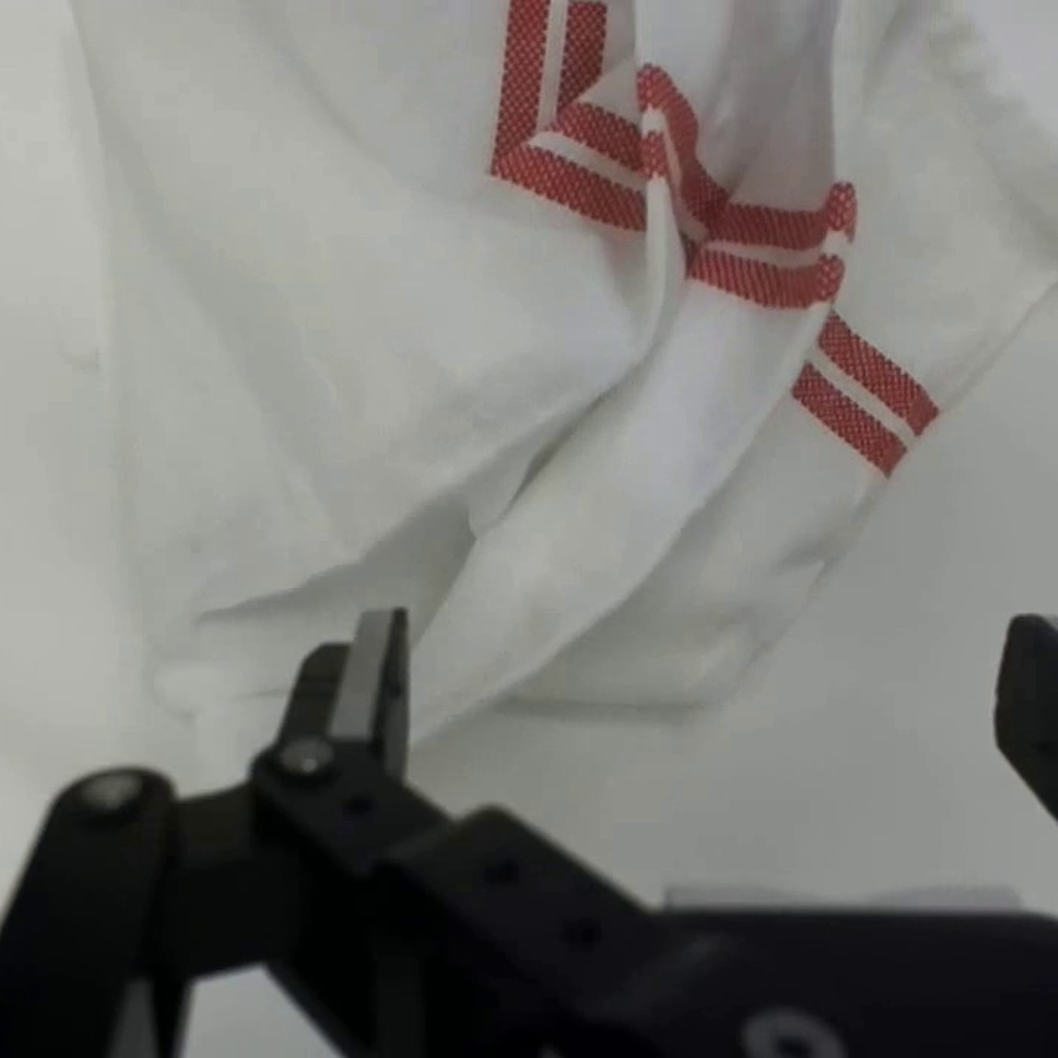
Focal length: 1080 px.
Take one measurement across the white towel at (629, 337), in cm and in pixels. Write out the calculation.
Actual size: about 23.7 cm
Opposite edges: (114, 384), (1036, 301)
Apparent size = sqrt((1036 - 114)^2 + (384 - 301)^2) = 926 px
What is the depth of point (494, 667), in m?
0.240
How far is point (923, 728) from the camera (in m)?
0.314
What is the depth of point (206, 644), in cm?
25.9
